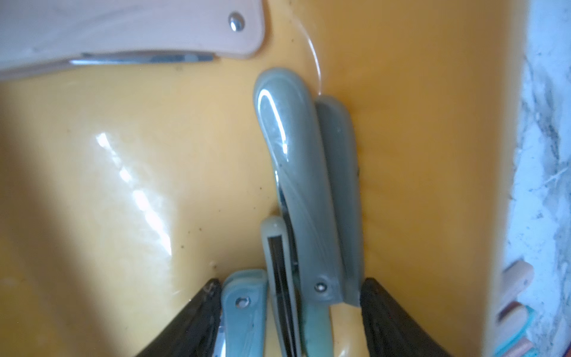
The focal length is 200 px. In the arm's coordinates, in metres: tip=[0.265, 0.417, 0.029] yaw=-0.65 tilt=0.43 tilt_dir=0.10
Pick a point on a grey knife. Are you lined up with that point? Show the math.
Grey knife: at (296, 173)
Where the gripper would land: (287, 291)
Offset right in the picture ~ 0.000 m
Offset up in the picture ~ 0.055 m
Picture right, in the arm's axes = (cos(yaw), sin(yaw)) = (cos(-0.65), sin(-0.65)) = (0.796, -0.605)
Picture up, in the arm's axes = (-sin(yaw), cos(yaw)) = (0.605, 0.796)
Move = offset right * picture right + offset up * picture up = 0.000 * (0.796, -0.605) + 0.055 * (0.605, 0.796) = (0.033, 0.044) m
Goal = tip + move = (0.265, 0.417) + (0.033, 0.044) = (0.298, 0.461) m
Length of the move = sqrt(0.033**2 + 0.044**2) = 0.055 m
Lined up (within 0.02 m)? 0.055 >= 0.02, so no
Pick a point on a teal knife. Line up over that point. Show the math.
Teal knife: at (244, 312)
Where the gripper would land: (287, 291)
Offset right in the picture ~ -0.021 m
Offset up in the picture ~ -0.004 m
Picture right, in the arm's axes = (cos(yaw), sin(yaw)) = (cos(-0.65), sin(-0.65)) = (0.796, -0.605)
Picture up, in the arm's axes = (-sin(yaw), cos(yaw)) = (0.605, 0.796)
Move = offset right * picture right + offset up * picture up = -0.021 * (0.796, -0.605) + (-0.004) * (0.605, 0.796) = (-0.019, 0.010) m
Goal = tip + move = (0.265, 0.417) + (-0.019, 0.010) = (0.246, 0.427) m
Length of the move = sqrt((-0.019)**2 + 0.010**2) = 0.021 m
Lined up before moving (within 0.02 m)? 0.021 >= 0.02, so no
